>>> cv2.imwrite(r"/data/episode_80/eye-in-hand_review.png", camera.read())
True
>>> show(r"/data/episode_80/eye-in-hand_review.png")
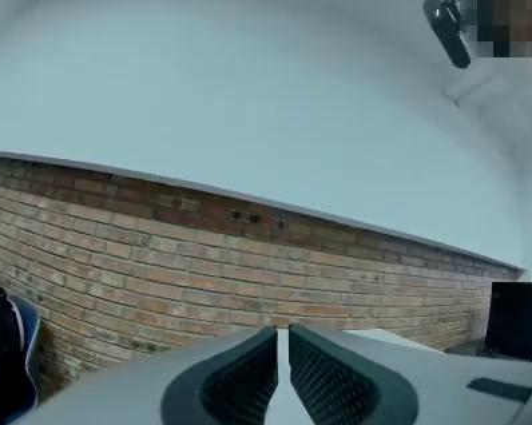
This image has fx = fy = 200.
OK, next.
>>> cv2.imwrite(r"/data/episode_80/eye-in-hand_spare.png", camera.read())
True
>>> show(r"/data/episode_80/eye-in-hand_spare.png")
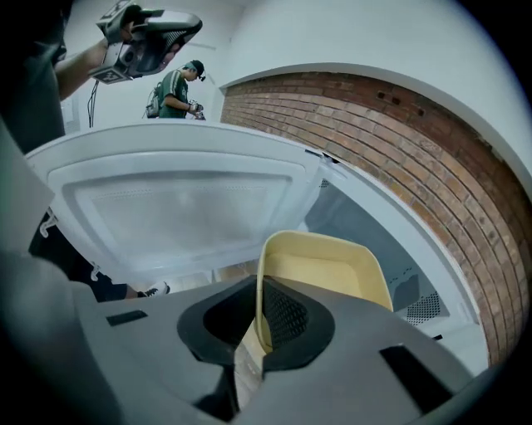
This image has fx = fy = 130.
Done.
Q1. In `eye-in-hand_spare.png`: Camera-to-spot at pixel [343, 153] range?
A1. It's about 55 cm away.

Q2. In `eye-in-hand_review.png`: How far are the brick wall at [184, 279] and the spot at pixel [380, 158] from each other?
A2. Roughly 106 cm.

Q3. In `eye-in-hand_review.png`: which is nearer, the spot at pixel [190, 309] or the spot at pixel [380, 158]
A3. the spot at pixel [190, 309]

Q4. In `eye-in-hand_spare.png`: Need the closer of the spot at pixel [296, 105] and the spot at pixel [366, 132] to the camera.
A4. That would be the spot at pixel [366, 132].

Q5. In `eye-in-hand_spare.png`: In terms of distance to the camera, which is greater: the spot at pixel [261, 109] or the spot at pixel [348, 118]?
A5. The spot at pixel [261, 109] is the more distant one.

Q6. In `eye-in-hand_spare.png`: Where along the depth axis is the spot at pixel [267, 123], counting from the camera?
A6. The depth is 97 cm.

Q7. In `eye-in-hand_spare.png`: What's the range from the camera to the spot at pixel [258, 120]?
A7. It's 107 cm away.

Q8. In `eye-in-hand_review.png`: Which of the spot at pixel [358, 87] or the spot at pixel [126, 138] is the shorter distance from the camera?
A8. It looks like the spot at pixel [126, 138] is nearer.

